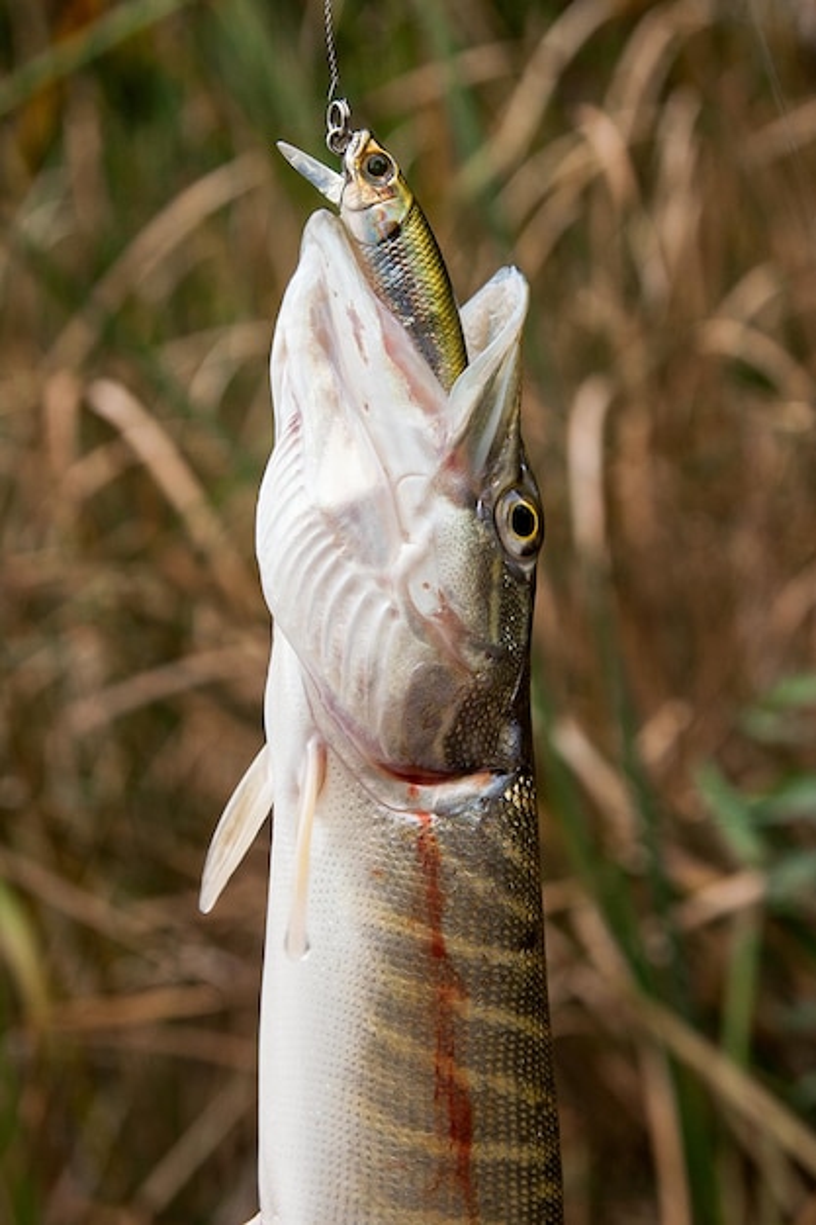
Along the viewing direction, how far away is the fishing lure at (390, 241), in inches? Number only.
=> 25
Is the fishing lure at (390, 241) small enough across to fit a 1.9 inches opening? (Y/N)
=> Y
